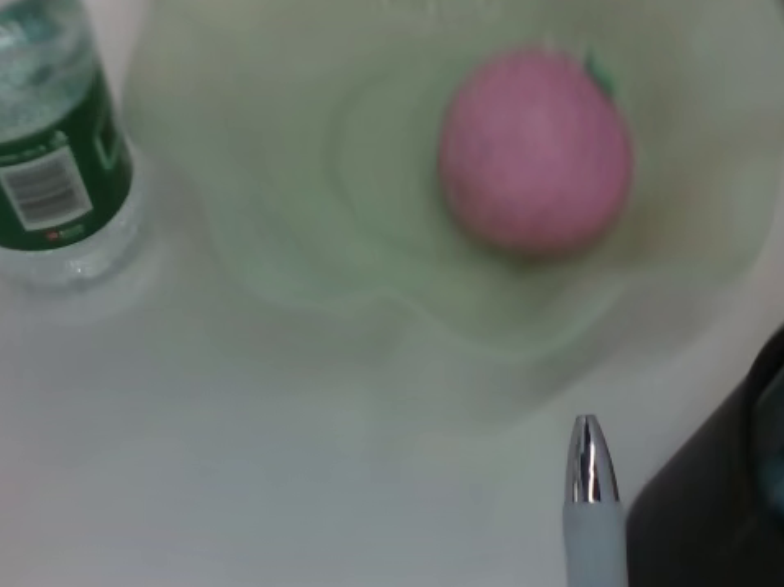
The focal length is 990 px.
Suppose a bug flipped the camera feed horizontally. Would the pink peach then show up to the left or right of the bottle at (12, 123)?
left
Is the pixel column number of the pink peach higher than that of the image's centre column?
yes
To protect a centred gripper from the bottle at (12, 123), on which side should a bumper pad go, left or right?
left
